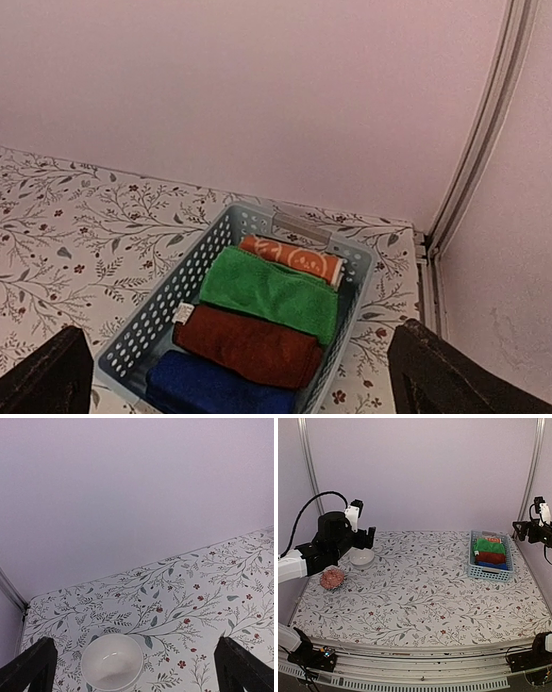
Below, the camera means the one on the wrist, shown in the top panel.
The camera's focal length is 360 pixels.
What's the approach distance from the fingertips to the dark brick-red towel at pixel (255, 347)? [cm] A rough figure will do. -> Close to 17 cm.
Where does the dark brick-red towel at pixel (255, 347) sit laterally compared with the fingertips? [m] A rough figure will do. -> My estimate is 0.02 m right.
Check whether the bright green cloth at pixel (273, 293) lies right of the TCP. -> Yep.
